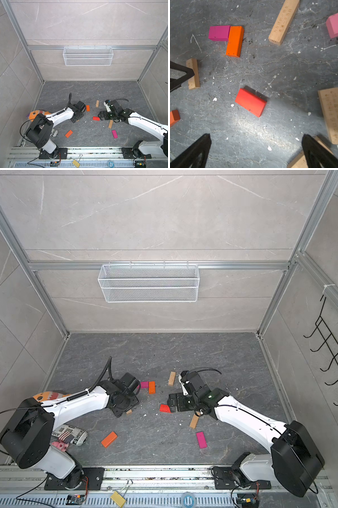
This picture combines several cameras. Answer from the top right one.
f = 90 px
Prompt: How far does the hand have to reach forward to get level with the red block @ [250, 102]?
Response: approx. 0.089 m

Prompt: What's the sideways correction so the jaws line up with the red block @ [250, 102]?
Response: left by 0.015 m

